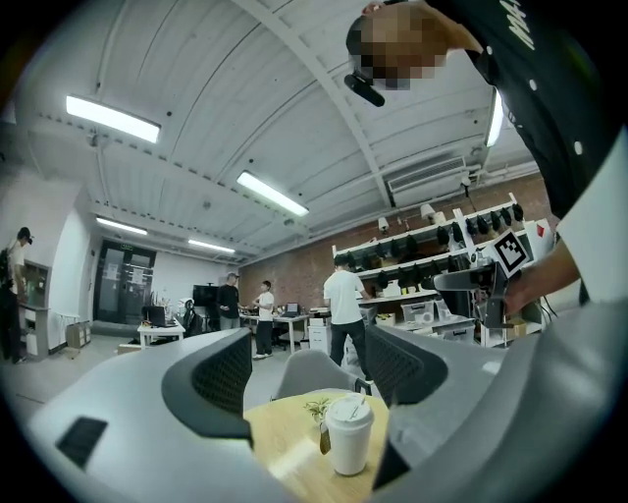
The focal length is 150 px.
**Question:** Hey, which is nearer the camera, pixel x=373, y=137 or pixel x=212, y=216?
**Answer:** pixel x=373, y=137

**Question:** Relative to the camera, is pixel x=314, y=273 farther off than pixel x=247, y=178? (Y/N)
**Answer:** Y

**Question:** Depth reading at pixel x=383, y=202 in m?
**Answer:** 3.01 meters

**Question:** For this image, is the camera closer to pixel x=190, y=331 or not, when compared with pixel x=304, y=330? (Y/N)
**Answer:** Y

**Question:** Could you work out the distance between pixel x=383, y=202 and pixel x=314, y=273 in m?
**Answer:** 2.28 meters

